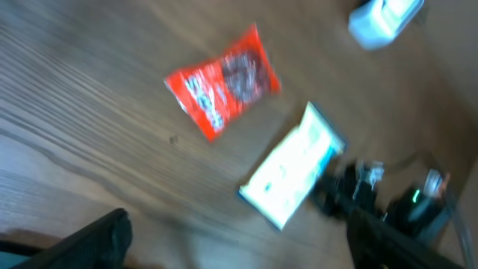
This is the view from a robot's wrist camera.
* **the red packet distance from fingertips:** 11.5 inches
